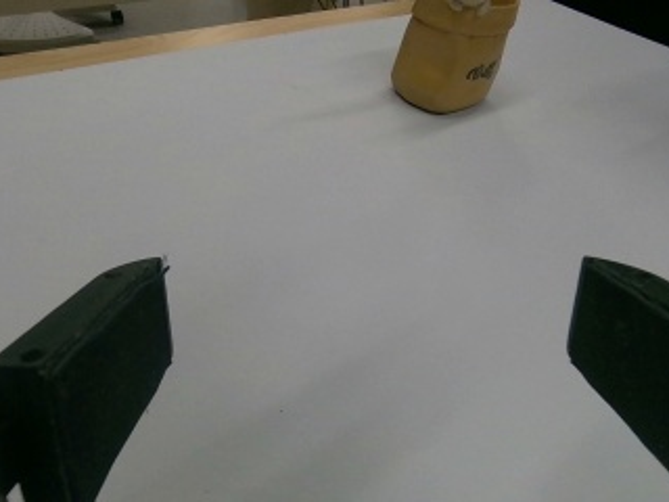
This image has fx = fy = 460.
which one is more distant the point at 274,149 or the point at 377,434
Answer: The point at 274,149.
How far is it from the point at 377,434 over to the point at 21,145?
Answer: About 10.6 inches.
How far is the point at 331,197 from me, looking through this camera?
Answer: About 10.5 inches.
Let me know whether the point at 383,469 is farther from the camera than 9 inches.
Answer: Nope.
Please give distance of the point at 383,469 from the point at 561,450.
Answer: About 2.7 inches.
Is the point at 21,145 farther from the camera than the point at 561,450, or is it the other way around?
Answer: The point at 21,145.
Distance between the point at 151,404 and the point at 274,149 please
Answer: About 7.1 inches.
